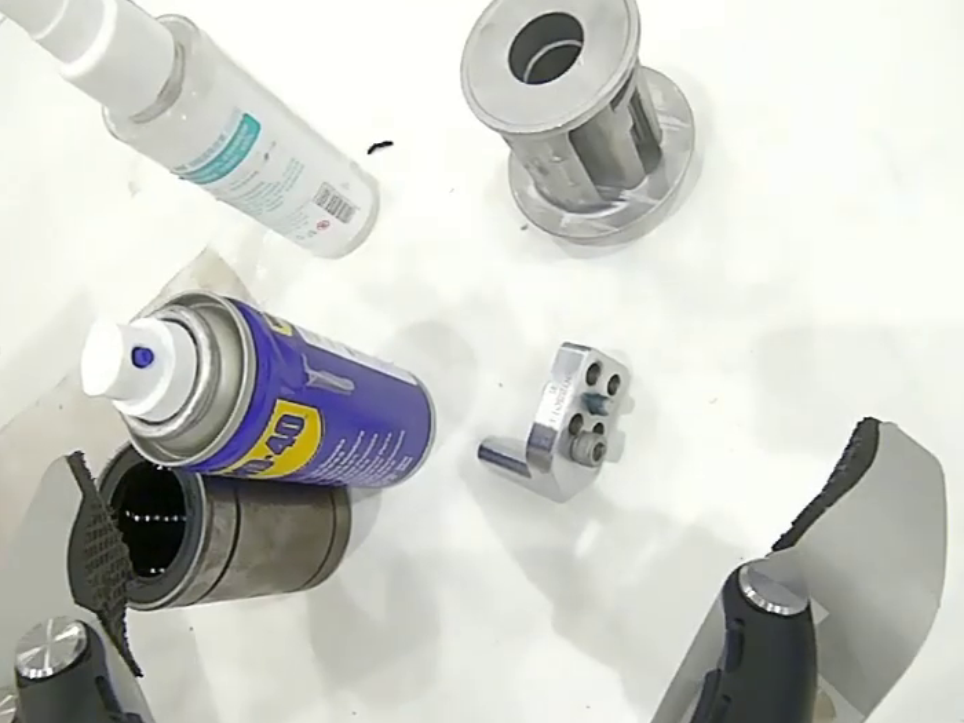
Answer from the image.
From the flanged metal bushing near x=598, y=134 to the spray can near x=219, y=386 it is 10.9 cm.
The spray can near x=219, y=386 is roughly 4.0 cm across.
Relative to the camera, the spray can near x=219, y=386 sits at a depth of 14.9 cm.
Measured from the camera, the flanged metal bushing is 16.3 cm away.
